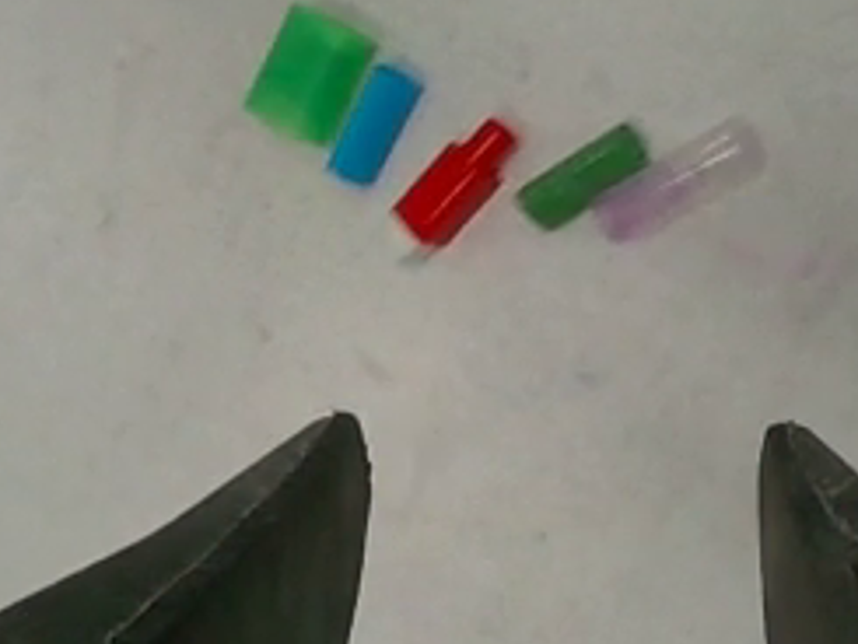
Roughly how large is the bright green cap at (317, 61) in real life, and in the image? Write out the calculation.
Actual size ≈ 3.2 cm
Edge pixels: (283, 131), (339, 19)
Apparent size = sqrt((339 - 283)^2 + (131 - 19)^2) = 125 px
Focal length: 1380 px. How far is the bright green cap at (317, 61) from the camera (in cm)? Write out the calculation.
Distance from the camera = focal length * actual size / apparent size = 1380 * 3.2 / 125 = 35.3 cm
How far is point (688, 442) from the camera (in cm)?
31.3
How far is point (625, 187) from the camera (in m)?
0.315
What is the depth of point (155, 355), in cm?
38.3
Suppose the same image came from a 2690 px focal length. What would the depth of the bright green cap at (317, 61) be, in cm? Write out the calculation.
Distance from the camera = focal length * actual size / apparent size = 2690 * 3.2 / 125 = 68.9 cm
